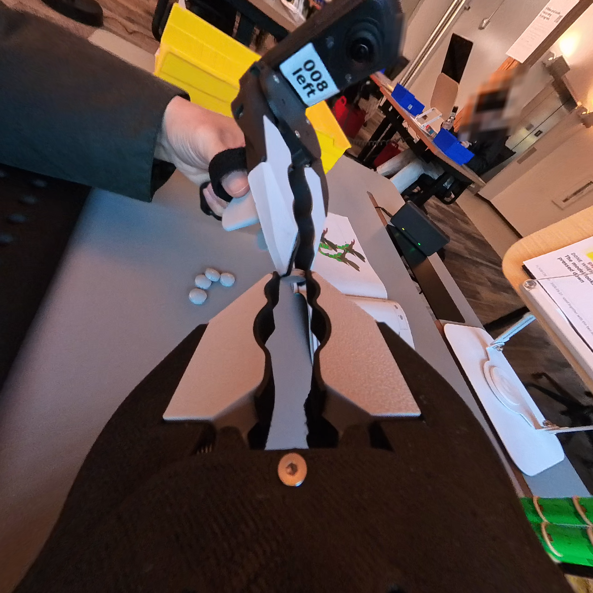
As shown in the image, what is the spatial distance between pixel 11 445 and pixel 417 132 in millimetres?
2556

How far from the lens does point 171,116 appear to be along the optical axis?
194 millimetres

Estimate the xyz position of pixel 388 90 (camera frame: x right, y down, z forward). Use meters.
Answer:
(0.940, -2.096, 2.537)

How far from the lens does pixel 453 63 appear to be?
184.8 cm

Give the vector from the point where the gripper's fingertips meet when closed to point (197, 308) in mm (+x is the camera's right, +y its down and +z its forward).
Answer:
(-92, 25, 84)

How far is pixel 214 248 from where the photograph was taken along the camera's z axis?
0.288 meters

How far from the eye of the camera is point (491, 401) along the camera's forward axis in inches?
14.97

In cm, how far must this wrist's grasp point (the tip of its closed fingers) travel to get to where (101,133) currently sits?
18.4

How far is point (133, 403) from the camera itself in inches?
2.63

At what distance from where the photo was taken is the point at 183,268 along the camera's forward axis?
0.253 m

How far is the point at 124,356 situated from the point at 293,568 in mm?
196

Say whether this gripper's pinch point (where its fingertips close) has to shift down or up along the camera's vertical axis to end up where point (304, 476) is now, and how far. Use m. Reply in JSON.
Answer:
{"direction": "down", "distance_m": 0.049}

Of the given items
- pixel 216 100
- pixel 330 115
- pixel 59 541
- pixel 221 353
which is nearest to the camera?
pixel 59 541

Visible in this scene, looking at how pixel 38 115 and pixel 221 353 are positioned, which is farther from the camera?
pixel 38 115

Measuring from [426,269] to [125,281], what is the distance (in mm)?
549

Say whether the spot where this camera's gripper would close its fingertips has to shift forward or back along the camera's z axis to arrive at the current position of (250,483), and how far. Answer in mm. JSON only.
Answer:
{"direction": "back", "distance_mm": 105}

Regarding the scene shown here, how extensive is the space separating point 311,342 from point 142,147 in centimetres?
22.9

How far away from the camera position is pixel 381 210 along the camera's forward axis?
0.617 meters

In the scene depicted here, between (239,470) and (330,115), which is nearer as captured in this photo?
(239,470)

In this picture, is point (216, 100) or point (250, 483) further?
point (216, 100)

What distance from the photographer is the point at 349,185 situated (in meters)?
0.600

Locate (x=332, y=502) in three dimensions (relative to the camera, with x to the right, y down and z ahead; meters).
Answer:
(0.007, 0.038, 0.046)

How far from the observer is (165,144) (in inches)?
8.19

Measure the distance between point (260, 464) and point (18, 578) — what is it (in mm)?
171

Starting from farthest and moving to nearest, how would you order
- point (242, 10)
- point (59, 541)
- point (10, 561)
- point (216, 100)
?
point (242, 10), point (216, 100), point (10, 561), point (59, 541)

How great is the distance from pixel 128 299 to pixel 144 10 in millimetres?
3876

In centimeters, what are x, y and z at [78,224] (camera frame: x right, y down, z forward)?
(-19.8, -6.5, 22.6)
